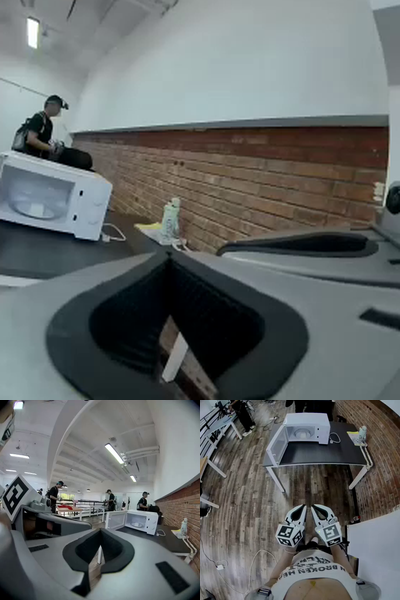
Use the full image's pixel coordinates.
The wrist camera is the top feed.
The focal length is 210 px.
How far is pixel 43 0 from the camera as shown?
1.512m

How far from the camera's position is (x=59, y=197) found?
0.943m

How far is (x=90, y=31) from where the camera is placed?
2.583 metres

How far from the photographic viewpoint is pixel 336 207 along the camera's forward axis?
29.54 inches

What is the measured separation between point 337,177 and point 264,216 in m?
0.341

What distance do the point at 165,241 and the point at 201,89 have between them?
0.889m

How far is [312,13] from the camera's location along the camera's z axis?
2.195ft

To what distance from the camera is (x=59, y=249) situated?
2.159ft

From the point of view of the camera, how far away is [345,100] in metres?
0.614

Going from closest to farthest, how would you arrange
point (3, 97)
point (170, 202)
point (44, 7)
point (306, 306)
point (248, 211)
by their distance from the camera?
point (306, 306)
point (248, 211)
point (170, 202)
point (44, 7)
point (3, 97)

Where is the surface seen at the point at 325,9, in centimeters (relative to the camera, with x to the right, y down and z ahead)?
(56.4, -73.8, 62.5)

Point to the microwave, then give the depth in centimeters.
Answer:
[23, 195], 83.6 centimeters

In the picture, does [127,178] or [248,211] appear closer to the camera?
[248,211]

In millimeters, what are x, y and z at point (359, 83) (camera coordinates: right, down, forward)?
(543, -346, 575)

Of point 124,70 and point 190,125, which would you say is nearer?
point 190,125

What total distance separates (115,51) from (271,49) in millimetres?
3010

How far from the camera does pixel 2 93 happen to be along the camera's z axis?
296.3 cm

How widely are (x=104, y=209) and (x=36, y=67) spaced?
4940mm
